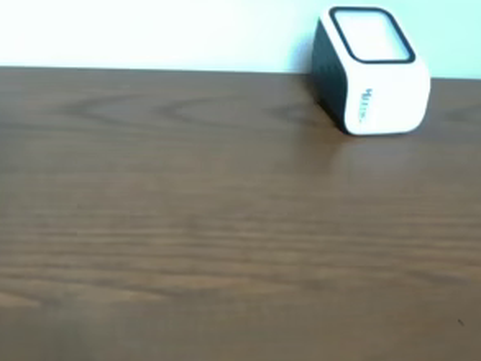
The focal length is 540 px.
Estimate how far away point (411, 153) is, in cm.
50.0
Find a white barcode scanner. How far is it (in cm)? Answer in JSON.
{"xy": [371, 79], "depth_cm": 48.1}
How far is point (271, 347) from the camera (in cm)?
30.6
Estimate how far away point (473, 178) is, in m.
0.477
